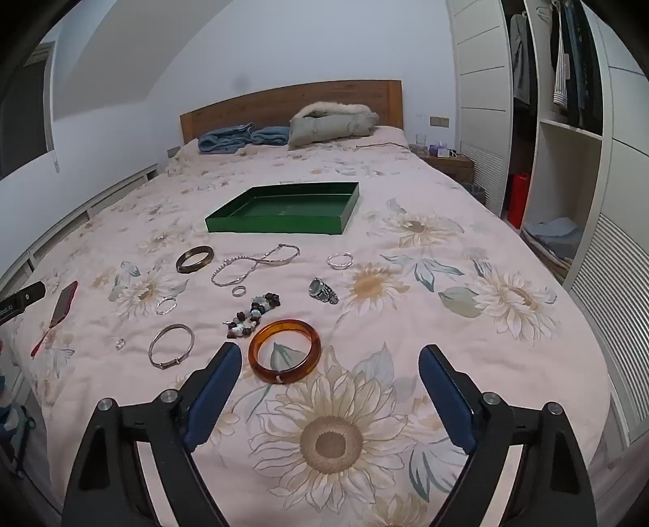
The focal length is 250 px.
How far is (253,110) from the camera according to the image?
160.7cm

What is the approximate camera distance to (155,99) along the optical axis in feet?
4.823

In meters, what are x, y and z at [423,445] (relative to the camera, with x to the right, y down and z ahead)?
(0.073, 0.134, 0.155)

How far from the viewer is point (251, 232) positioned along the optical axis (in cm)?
46.5

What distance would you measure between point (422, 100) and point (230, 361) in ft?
7.099

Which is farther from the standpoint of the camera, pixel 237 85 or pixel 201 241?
pixel 237 85

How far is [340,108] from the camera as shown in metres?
1.320

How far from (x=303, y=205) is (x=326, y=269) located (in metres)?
0.272

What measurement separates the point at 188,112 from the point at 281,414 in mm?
2440

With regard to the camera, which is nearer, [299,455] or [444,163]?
[299,455]

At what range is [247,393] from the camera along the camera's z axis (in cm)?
20.8

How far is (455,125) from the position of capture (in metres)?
1.618

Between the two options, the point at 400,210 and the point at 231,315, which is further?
the point at 400,210

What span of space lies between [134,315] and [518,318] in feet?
1.721

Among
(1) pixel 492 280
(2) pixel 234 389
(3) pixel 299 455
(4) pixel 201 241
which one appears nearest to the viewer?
(3) pixel 299 455

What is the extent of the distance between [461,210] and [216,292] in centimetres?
50.3

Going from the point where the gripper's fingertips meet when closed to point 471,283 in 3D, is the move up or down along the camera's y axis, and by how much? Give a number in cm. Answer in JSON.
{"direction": "up", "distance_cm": 2.8}

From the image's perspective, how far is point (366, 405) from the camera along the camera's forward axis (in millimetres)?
192

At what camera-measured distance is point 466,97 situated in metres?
1.329

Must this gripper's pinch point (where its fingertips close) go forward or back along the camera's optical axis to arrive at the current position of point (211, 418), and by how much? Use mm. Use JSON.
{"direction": "back", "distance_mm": 61}

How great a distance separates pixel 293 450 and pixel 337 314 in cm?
15.5

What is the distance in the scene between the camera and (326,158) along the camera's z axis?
1.041 m

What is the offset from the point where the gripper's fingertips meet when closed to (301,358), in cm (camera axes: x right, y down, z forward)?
(-3.0, 4.5, 10.8)

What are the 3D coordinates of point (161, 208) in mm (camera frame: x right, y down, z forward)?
(-627, -252, 747)

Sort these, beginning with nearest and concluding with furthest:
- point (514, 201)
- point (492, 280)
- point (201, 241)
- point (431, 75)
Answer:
1. point (492, 280)
2. point (201, 241)
3. point (514, 201)
4. point (431, 75)

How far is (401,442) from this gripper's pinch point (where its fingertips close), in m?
0.115

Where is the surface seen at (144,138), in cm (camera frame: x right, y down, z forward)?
(-179.5, -133.1, 163.0)
